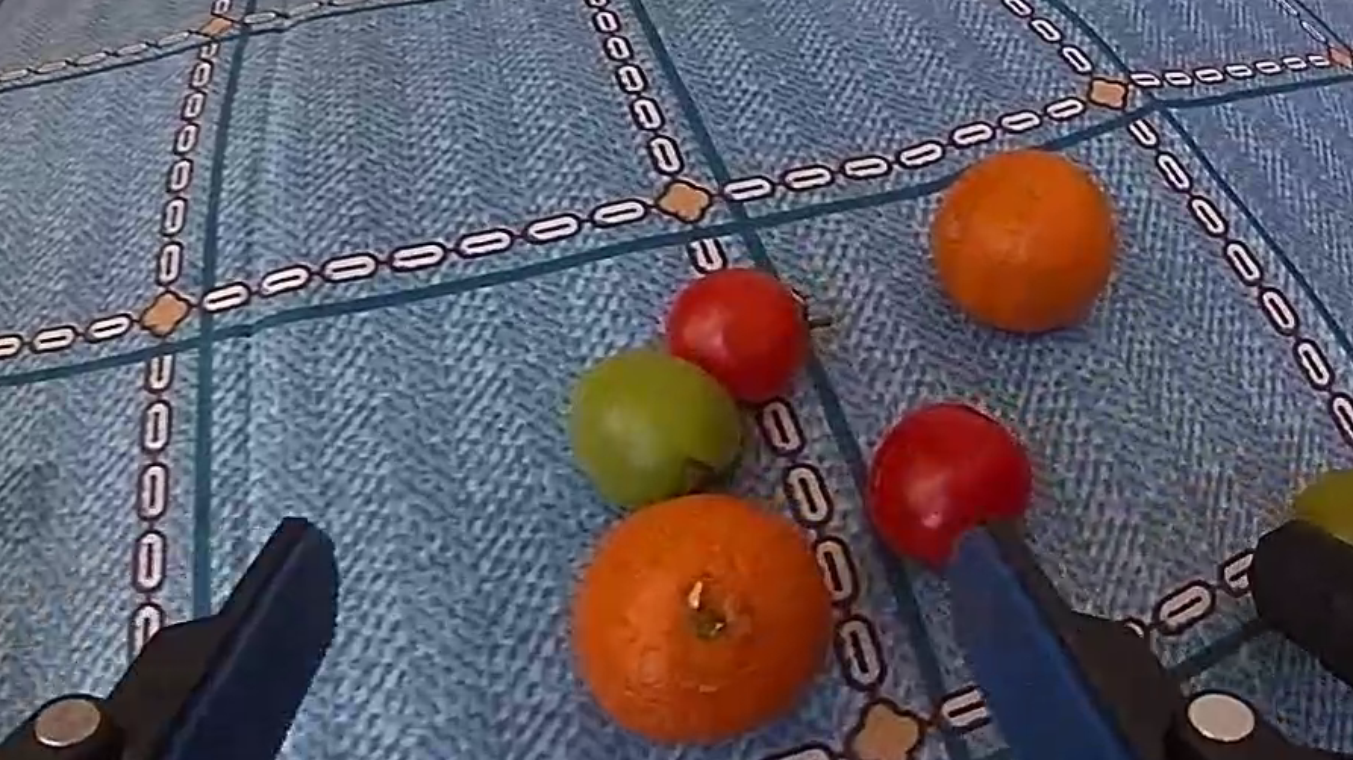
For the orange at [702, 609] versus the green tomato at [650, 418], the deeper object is the green tomato.
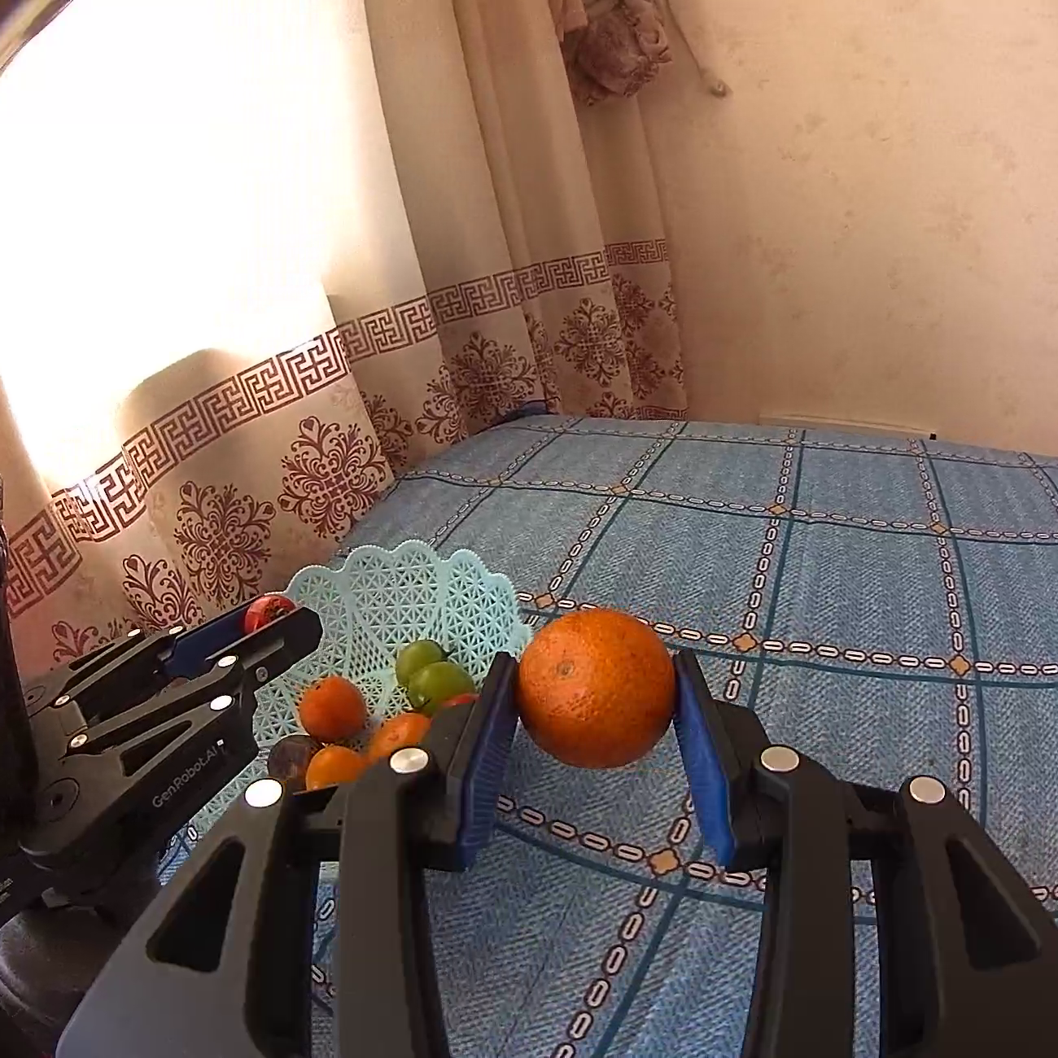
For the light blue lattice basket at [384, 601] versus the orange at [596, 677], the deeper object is the light blue lattice basket.
